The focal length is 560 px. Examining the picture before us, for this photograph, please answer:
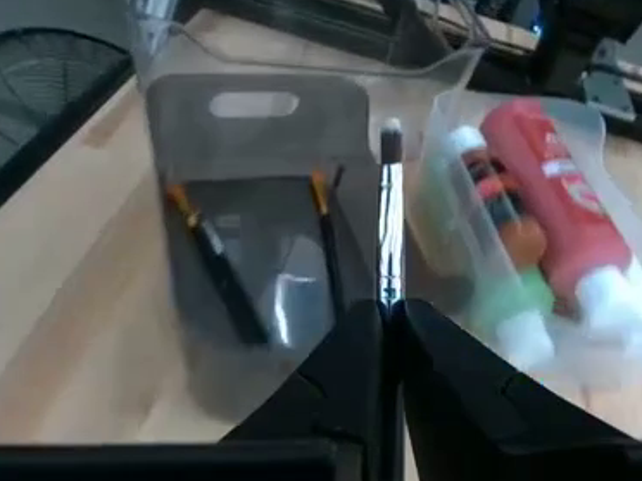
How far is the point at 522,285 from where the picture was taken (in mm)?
299

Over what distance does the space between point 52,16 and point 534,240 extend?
2181 millimetres

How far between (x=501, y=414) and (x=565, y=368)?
1.014 ft

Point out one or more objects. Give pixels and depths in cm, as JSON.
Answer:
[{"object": "thin brush", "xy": [389, 223], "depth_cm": 11.0}]

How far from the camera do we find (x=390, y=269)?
0.353ft

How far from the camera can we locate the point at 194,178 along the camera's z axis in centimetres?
39.0

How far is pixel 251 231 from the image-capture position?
0.37 m

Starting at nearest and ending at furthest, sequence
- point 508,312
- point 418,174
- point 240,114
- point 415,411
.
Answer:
point 415,411, point 508,312, point 240,114, point 418,174

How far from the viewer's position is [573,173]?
1.101 ft

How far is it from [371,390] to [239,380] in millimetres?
240

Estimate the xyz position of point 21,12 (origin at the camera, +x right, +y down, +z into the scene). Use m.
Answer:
(-1.050, -0.801, 2.006)

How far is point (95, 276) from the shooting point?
32.9 centimetres

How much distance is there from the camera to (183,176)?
386 millimetres

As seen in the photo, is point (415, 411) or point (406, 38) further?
point (406, 38)

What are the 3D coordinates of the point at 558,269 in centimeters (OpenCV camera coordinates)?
(13.3, 1.6, 30.7)

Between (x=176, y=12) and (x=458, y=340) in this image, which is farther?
(x=176, y=12)

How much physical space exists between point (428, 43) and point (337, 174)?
0.653 ft

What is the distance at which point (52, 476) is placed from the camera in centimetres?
3.5
